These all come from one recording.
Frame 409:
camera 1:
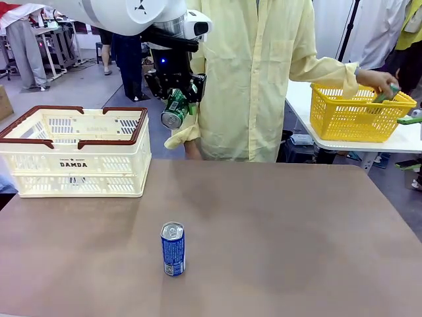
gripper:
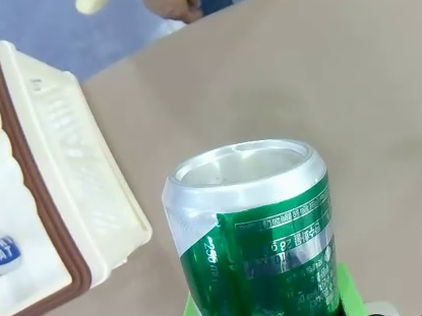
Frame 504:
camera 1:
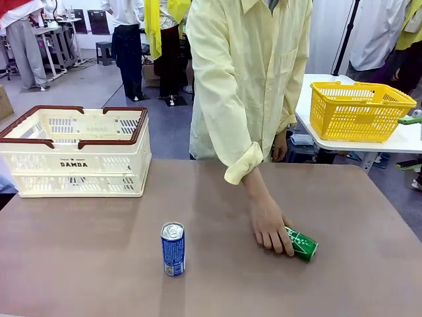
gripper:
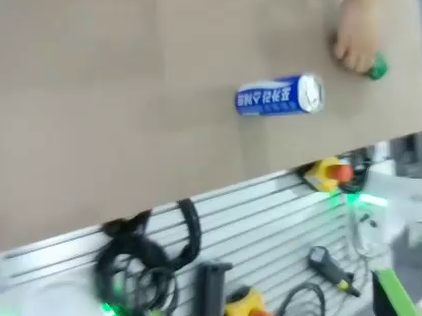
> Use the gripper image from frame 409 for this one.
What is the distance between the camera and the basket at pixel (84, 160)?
Roughly 388 mm
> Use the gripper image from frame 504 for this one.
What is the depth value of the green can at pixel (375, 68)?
Roughly 676 mm
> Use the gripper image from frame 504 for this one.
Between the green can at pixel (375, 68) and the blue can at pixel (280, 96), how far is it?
Roughly 337 mm
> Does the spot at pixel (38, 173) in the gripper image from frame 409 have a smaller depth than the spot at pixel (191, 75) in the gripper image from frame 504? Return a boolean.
True
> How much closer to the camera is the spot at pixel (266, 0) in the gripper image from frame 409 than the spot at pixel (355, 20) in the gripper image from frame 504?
137 mm
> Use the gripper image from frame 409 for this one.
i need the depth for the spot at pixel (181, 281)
Roughly 472 mm
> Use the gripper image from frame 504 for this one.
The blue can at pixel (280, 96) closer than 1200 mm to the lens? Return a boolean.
True
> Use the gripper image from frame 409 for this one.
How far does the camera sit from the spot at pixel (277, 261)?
Roughly 90 mm
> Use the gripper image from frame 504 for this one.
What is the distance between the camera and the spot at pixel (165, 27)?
Roughly 476 mm
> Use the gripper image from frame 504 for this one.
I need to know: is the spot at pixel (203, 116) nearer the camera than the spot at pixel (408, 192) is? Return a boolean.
True
